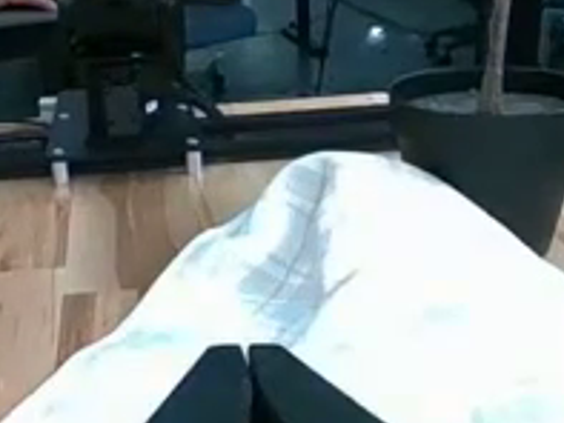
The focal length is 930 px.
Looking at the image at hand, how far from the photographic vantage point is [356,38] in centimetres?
432.7

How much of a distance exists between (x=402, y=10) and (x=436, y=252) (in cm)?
406.8

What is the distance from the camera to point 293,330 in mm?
480

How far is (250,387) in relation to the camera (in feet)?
0.297

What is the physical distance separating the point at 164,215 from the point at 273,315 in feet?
0.600

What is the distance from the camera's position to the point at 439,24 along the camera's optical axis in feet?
14.767

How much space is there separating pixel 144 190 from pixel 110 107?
77 mm

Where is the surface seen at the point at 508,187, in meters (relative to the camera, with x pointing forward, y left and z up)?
(0.546, -0.126, 0.014)

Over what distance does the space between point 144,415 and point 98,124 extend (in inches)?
14.75

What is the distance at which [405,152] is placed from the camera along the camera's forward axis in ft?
1.872

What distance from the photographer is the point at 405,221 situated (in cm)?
52.6

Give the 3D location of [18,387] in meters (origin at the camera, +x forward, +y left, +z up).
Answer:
(0.445, 0.131, -0.087)

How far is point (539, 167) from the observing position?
21.42 inches

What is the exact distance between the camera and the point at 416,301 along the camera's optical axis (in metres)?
0.469

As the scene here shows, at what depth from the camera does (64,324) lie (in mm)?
506

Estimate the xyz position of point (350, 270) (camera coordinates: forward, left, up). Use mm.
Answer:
(497, -35, -31)

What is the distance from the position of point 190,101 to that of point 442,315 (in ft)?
1.312
